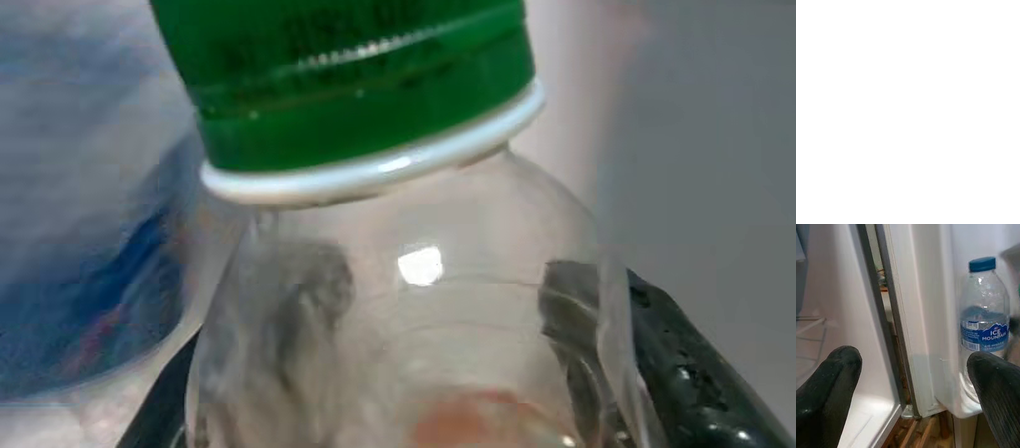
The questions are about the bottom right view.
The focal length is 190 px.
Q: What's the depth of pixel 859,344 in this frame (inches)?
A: about 13.4 in
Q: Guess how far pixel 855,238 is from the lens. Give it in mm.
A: about 250 mm
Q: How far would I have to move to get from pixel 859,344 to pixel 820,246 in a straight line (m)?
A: about 0.168 m
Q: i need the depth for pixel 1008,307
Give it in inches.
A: about 9.2 in
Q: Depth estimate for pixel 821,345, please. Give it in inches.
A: about 15.3 in
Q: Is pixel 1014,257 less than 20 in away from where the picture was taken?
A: yes
